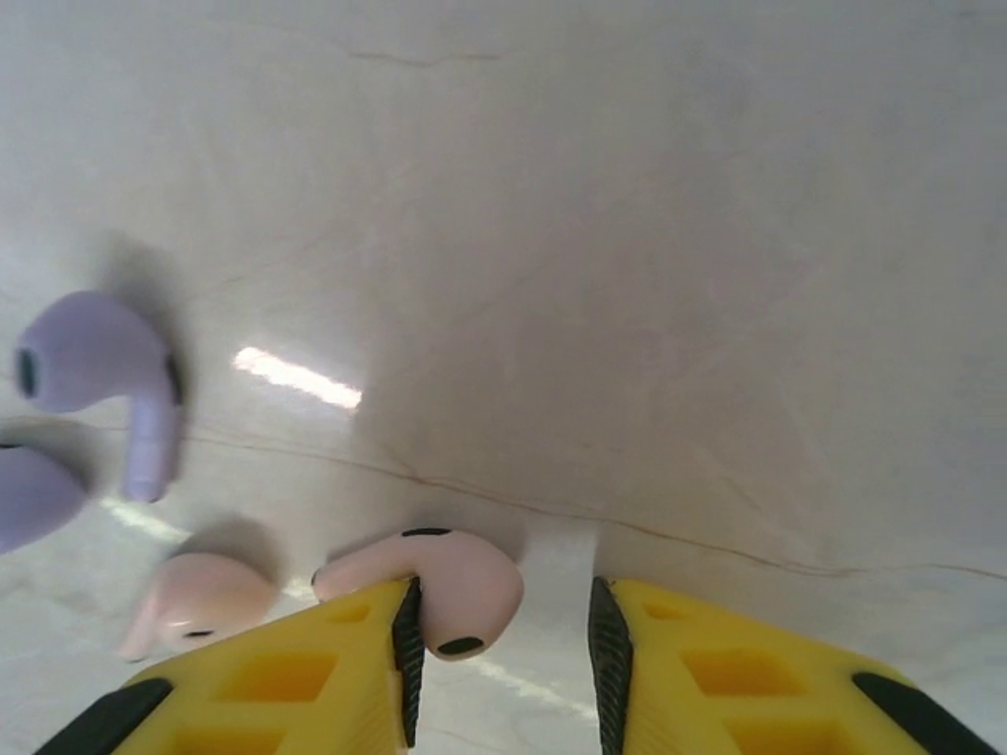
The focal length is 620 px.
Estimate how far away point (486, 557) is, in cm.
8.9
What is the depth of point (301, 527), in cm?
9.5
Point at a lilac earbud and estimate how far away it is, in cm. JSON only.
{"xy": [40, 491], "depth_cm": 9.1}
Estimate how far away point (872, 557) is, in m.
0.082
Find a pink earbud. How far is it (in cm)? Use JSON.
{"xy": [205, 598], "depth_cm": 9.3}
